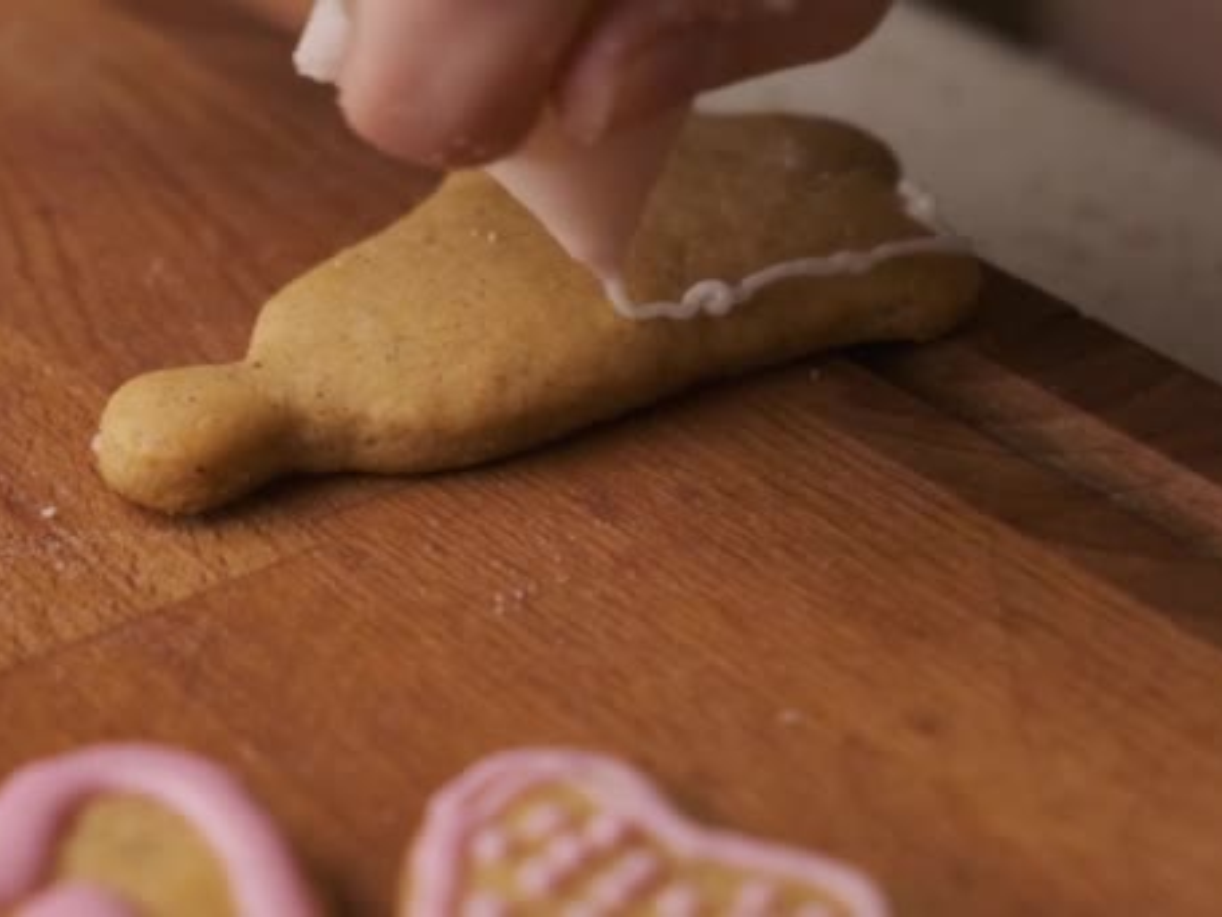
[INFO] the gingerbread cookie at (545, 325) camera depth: 32.2 centimetres
